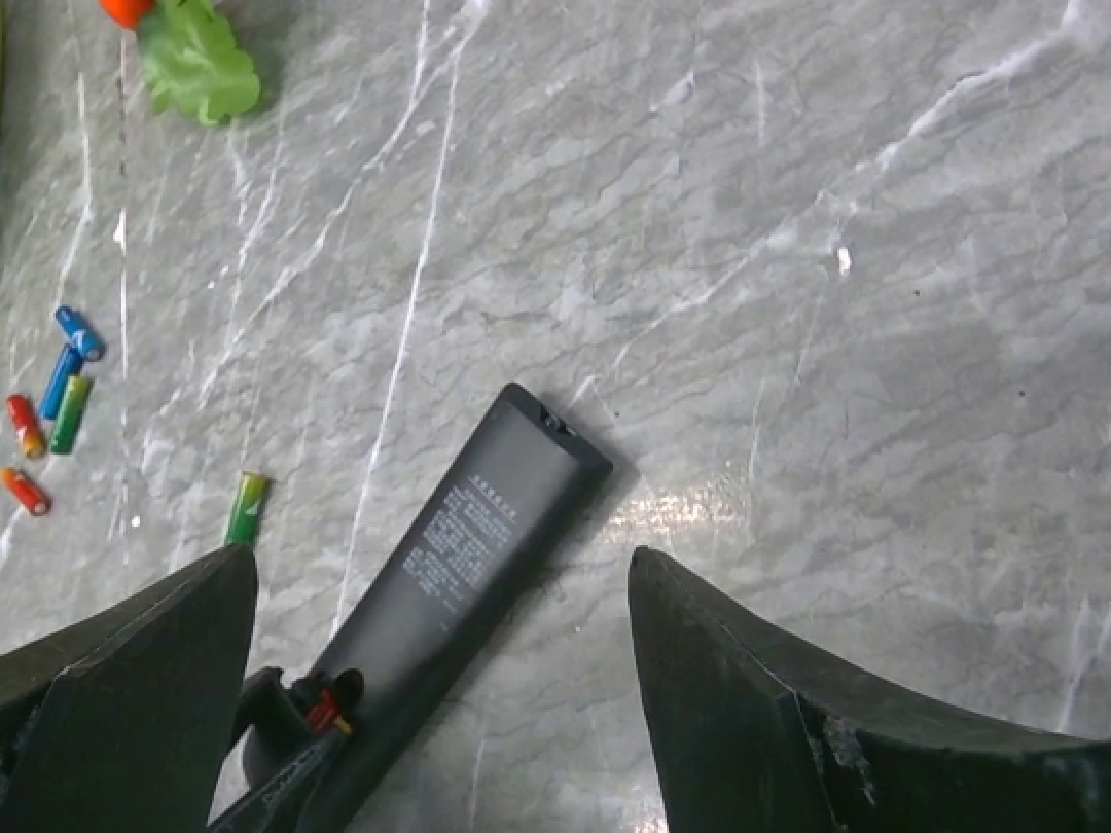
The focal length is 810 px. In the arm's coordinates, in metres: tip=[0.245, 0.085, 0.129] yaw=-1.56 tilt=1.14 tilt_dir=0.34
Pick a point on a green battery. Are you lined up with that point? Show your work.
Green battery: at (79, 385)
Going straight down, the gripper lands at: (679, 577)
Error right in the picture ≈ -0.320 m
Error up in the picture ≈ 0.102 m
Picture right, in the arm's axes = (cos(yaw), sin(yaw)) = (cos(-1.56), sin(-1.56)) = (0.011, -1.000)
Picture up, in the arm's axes = (-sin(yaw), cos(yaw)) = (1.000, 0.011)
Move = error right × picture right + error up × picture up = -0.320 × (0.011, -1.000) + 0.102 × (1.000, 0.011) = (0.098, 0.321) m
Target = tip + move = (0.245, 0.085) + (0.098, 0.321) = (0.343, 0.406) m
Distance to move = √(0.098² + 0.321²) = 0.336 m
Lined up (within 0.02 m)? 0.336 ≥ 0.02, so no
